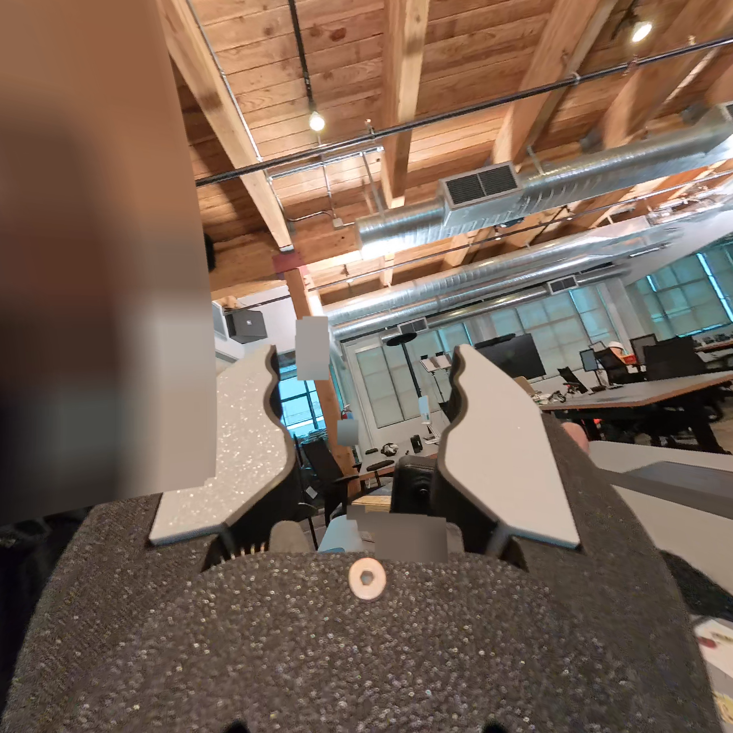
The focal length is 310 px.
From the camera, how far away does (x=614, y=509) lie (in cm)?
6.5

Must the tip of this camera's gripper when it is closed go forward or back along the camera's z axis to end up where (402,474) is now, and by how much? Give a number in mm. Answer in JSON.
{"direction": "forward", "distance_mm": 86}

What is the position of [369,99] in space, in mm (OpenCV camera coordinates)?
(23, -2106, 2429)

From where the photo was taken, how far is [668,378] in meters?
2.533

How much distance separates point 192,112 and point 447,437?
9.985 feet

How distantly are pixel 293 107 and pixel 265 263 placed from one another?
1.523 meters

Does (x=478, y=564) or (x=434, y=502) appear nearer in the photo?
(x=478, y=564)

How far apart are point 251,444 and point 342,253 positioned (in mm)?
3628

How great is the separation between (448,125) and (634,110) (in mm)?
1846

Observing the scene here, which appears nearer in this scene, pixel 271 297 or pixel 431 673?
pixel 431 673

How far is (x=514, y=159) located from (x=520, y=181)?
52.6 cm

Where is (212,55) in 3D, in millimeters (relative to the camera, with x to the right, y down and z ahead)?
(-915, -1844, 1826)

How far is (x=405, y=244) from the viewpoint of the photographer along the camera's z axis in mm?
3061

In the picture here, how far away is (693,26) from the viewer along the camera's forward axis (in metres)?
2.402

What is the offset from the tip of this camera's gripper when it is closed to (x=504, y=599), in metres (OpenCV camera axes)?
(0.022, 0.045, -0.097)

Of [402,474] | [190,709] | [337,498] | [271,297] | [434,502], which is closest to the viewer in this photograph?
[190,709]

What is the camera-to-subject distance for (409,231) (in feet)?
9.451

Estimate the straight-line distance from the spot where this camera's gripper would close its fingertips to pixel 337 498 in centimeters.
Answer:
232.2

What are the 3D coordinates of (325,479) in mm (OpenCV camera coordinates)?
(-312, 850, 2318)

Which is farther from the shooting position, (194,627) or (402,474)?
(402,474)

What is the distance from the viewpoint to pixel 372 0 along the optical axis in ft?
6.116

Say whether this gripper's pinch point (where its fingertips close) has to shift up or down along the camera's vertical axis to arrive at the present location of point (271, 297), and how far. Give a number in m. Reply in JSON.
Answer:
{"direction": "up", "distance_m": 1.025}

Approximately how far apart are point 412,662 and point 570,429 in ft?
1.864

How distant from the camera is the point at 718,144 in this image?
114.56 inches

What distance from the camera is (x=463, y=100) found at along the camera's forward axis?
2.650 meters

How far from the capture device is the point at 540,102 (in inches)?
97.16

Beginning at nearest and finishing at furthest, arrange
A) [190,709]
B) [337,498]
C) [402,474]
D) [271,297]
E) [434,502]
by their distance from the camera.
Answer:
[190,709] < [434,502] < [402,474] < [337,498] < [271,297]
